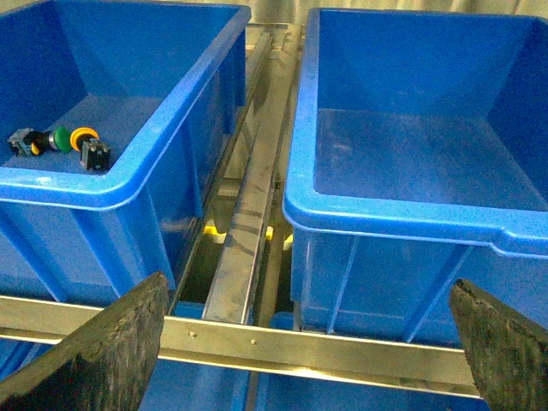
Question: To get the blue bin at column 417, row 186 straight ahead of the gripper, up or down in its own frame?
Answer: down

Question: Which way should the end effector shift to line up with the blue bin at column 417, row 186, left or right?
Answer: right

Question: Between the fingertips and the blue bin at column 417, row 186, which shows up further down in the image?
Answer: the fingertips

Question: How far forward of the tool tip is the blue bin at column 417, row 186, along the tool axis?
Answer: 14.4 inches

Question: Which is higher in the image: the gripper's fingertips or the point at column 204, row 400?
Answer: the gripper's fingertips

